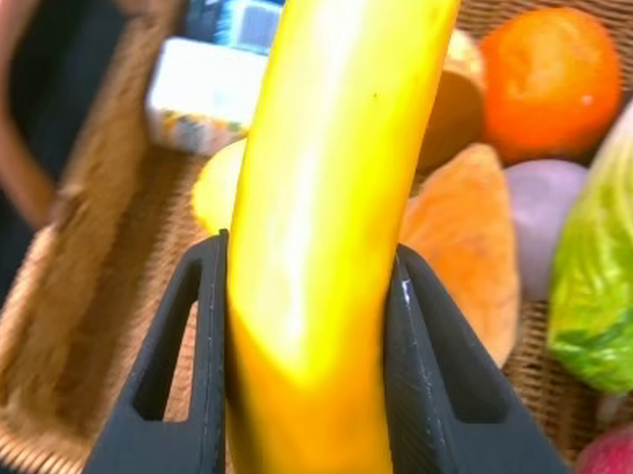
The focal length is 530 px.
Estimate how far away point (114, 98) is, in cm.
22.1
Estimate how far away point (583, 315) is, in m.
0.188
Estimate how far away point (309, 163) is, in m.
0.100
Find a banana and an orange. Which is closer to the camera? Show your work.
Banana: at (336, 193), depth ≈ 9.9 cm
Orange: at (551, 80), depth ≈ 23.4 cm
Comparison: 9.9 < 23.4
Closer to the camera: banana
